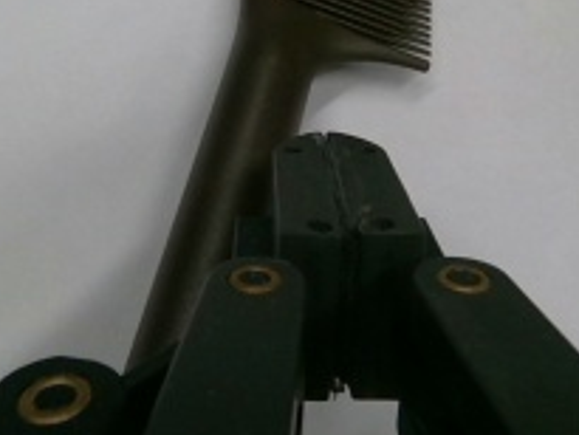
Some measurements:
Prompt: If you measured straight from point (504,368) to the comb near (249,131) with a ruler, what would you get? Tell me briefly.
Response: Around 6.3 centimeters, point to point.

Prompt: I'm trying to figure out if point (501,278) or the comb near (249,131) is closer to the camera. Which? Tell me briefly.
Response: Going with point (501,278).

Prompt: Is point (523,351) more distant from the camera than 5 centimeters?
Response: yes

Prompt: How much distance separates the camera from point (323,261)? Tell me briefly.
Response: Estimated at 8.3 centimeters.

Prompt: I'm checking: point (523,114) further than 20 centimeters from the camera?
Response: no

